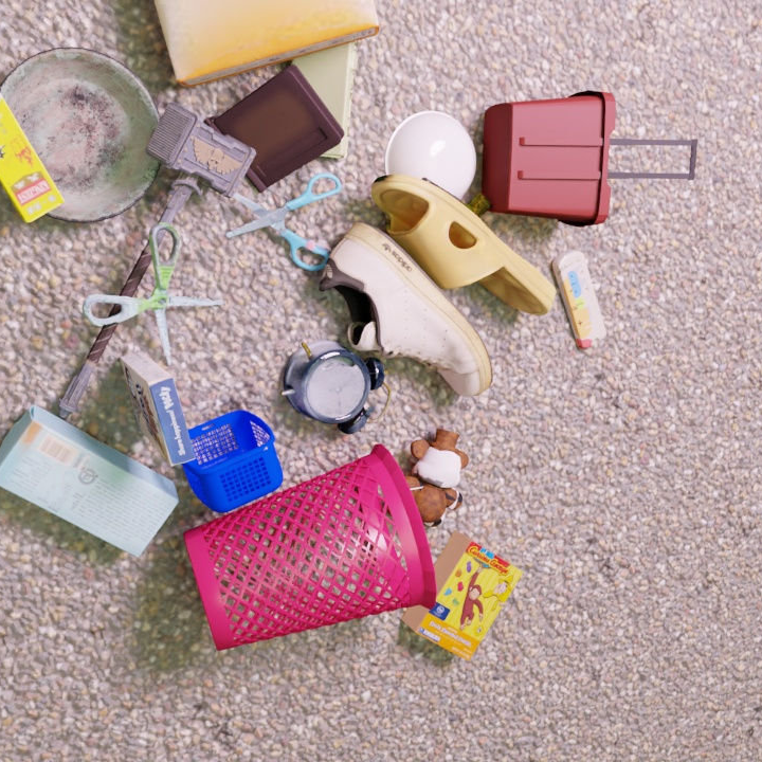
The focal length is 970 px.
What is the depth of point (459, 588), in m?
1.152
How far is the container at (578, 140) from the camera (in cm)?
107.1
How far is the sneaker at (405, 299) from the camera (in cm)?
104.9
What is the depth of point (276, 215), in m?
0.995
